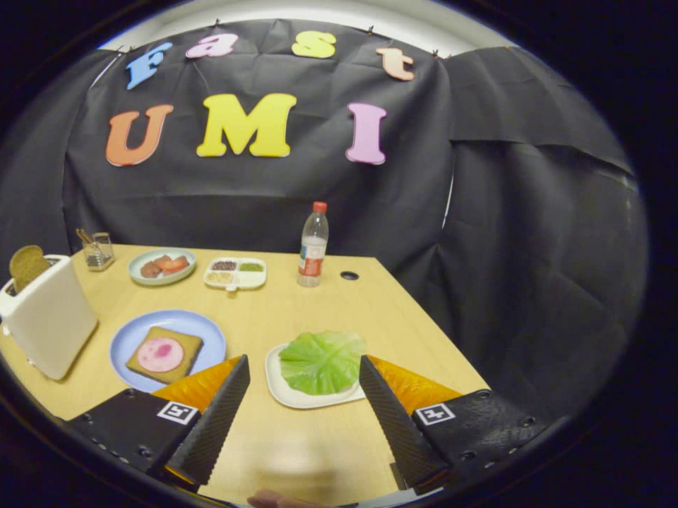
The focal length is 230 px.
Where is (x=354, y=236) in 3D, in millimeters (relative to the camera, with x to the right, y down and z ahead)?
(68, -87, 963)

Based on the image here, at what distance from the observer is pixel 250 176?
29.77 inches

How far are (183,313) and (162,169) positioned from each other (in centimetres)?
69.6

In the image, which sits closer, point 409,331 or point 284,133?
point 409,331

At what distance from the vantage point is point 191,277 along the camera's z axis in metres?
0.503

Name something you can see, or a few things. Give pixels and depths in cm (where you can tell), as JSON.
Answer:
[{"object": "round blue plate", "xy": [128, 343]}, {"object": "brown bread slice", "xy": [28, 267]}, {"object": "green lettuce leaf", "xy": [323, 361], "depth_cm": 31.5}, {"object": "light wooden counter", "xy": [308, 444]}]

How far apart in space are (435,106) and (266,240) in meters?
1.071

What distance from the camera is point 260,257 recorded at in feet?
2.306

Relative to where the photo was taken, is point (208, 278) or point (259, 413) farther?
point (208, 278)

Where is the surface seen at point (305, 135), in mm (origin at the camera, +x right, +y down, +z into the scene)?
(-114, -519, 751)

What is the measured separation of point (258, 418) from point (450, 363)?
337mm

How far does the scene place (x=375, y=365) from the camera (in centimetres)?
12.3

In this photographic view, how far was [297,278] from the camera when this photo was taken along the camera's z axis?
580mm

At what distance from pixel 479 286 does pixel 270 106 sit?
44.77 inches

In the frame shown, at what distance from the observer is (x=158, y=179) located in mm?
621

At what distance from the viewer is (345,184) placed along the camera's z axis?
0.864 metres

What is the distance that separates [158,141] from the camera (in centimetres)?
56.1

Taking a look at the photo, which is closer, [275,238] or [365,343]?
[365,343]
